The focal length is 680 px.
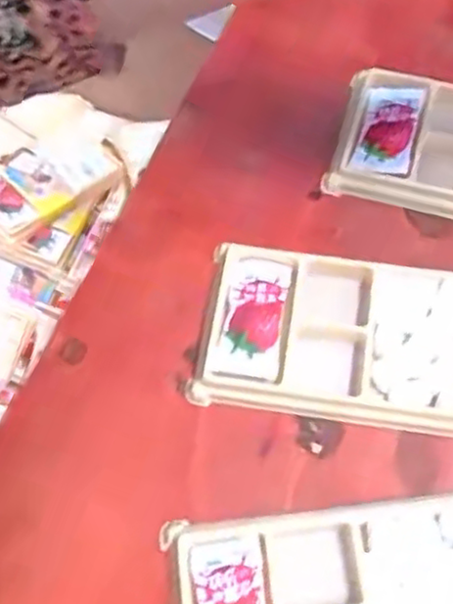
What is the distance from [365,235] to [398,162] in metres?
0.04

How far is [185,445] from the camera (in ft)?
0.94

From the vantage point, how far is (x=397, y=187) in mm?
334

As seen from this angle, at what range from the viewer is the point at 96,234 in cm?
59.9

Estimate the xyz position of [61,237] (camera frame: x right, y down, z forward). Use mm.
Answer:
(-141, -54, 585)

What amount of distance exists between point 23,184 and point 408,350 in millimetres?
400

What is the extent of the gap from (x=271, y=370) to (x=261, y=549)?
0.07m

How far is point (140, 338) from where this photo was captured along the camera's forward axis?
31.2cm

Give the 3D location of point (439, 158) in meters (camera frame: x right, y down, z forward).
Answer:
(0.108, -0.072, 0.347)

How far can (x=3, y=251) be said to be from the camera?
0.57 m

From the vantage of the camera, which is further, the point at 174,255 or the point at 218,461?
the point at 174,255

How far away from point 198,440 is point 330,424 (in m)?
0.06

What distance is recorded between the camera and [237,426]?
29.0 centimetres

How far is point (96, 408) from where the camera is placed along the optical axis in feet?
0.97

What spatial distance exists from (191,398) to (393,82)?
20.3 centimetres

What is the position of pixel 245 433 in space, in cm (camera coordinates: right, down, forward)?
(0.8, 5.7, 28.9)

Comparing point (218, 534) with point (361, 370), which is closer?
point (218, 534)

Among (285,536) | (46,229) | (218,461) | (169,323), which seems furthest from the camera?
(46,229)

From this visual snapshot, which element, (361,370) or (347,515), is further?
(361,370)

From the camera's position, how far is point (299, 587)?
9.84 inches

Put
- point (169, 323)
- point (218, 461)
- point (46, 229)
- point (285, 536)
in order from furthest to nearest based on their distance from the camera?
point (46, 229)
point (169, 323)
point (218, 461)
point (285, 536)

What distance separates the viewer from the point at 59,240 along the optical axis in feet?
1.92

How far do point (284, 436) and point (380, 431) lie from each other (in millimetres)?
41
